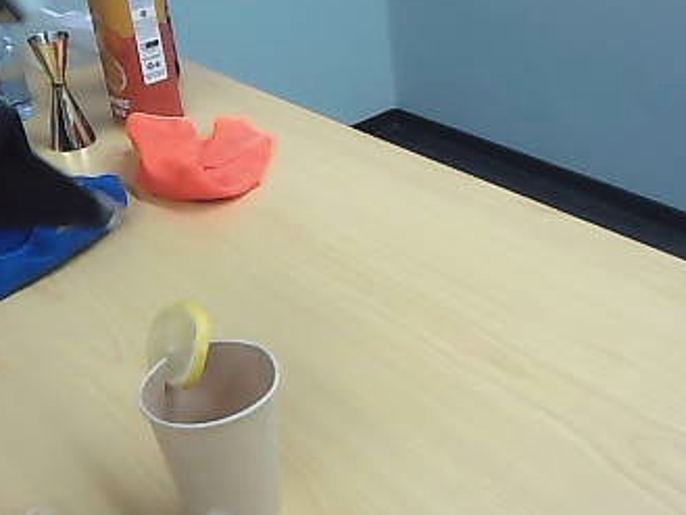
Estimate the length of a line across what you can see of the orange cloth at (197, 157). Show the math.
Real size ≈ 13.6 cm
Endpoints: (135, 156), (271, 159)
Apparent size = √((271 − 135)² + (159 − 156)²) = 136 px
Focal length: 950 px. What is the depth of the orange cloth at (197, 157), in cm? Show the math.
Depth = focal length × real size ÷ apparent size = 950 × 13.6 ÷ 136 = 95.0 cm
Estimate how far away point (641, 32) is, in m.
2.102
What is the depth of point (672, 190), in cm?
221.7
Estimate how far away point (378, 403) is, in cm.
62.5
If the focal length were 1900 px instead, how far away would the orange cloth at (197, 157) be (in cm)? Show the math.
Depth = focal length × real size ÷ apparent size = 1900 × 13.6 ÷ 136 = 190.0 cm
